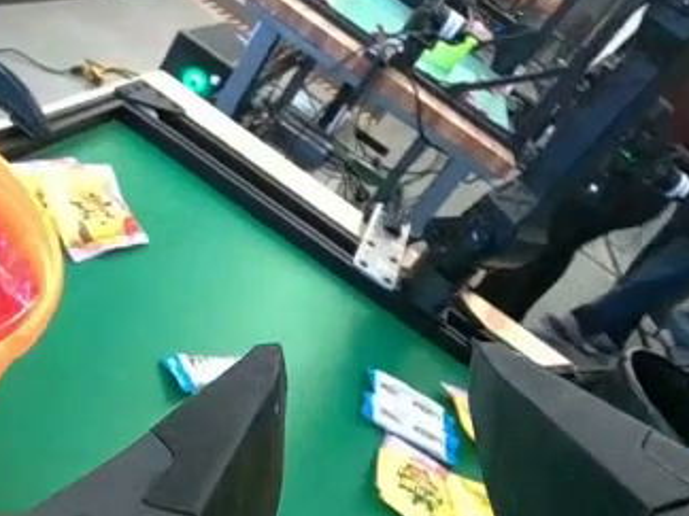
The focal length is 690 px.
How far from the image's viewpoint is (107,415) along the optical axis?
1.328ft

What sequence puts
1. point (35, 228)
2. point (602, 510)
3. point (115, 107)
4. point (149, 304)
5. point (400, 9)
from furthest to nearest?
point (400, 9) → point (115, 107) → point (149, 304) → point (35, 228) → point (602, 510)

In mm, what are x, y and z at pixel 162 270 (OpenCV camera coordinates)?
(-145, 10, 545)

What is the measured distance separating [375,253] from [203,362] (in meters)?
0.310

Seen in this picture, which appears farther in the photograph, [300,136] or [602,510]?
[300,136]

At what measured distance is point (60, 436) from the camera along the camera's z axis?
0.375 metres

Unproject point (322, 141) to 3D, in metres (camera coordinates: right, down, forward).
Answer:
(-0.096, -0.485, 2.864)

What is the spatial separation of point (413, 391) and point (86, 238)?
30.1 cm

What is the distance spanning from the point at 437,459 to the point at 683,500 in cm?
51.1

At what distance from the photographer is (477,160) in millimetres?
1665

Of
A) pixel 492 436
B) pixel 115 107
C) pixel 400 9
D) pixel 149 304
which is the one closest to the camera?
pixel 492 436

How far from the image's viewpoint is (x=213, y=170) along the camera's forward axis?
697 mm

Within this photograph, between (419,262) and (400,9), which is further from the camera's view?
(400,9)

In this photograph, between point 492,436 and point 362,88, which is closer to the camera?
point 492,436

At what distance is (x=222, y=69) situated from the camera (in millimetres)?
2152

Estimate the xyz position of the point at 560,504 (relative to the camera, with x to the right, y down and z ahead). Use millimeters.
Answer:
(24, 27, 76)

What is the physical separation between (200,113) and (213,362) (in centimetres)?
41.7

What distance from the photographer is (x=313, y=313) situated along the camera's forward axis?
623 mm

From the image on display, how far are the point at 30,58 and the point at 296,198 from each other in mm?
2227

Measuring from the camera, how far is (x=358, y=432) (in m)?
0.529

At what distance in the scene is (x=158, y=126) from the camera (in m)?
0.701

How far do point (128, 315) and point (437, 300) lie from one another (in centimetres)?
33.9

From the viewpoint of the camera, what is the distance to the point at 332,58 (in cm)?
173.6
